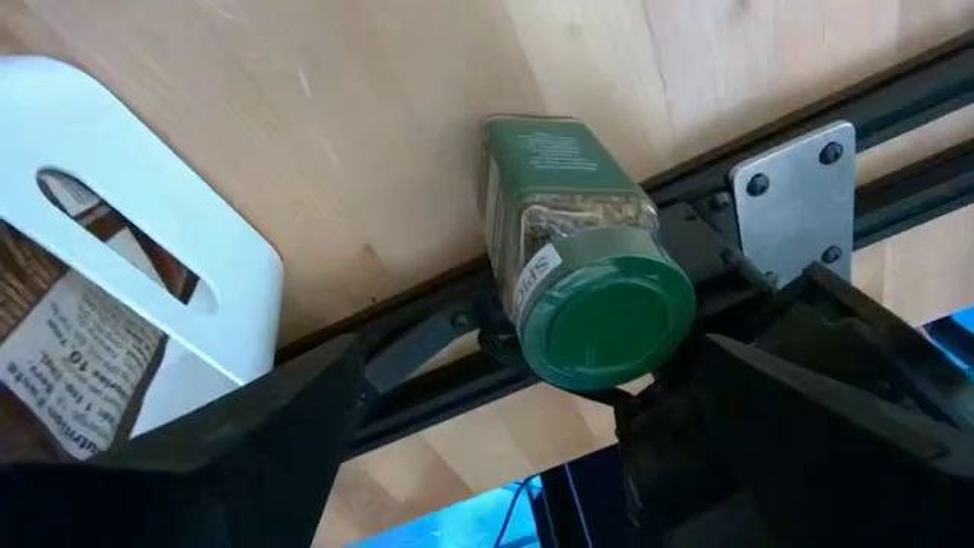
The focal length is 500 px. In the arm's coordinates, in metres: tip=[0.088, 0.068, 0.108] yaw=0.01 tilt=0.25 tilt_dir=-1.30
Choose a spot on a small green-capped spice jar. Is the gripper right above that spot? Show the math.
Small green-capped spice jar: pixel (597, 289)
Spot straight below the gripper: (523, 312)
Error right in the picture ≈ 0.017 m
Error up in the picture ≈ 0.007 m
Picture right, in the arm's axes = (cos(yaw), sin(yaw)) = (cos(0.01), sin(0.01)) = (1.000, 0.010)
Picture up, in the arm's axes = (-sin(yaw), cos(yaw)) = (-0.010, 1.000)
Move = error right × picture right + error up × picture up = 0.017 × (1.000, 0.010) + 0.007 × (-0.010, 1.000) = (0.017, 0.007) m
New position = tip + move = (0.088, 0.068) + (0.017, 0.007) = (0.105, 0.075) m
Distance to move = √(0.017² + 0.007²) = 0.018 m
Lined up (within 0.02 m)? 0.018 < 0.02, so yes
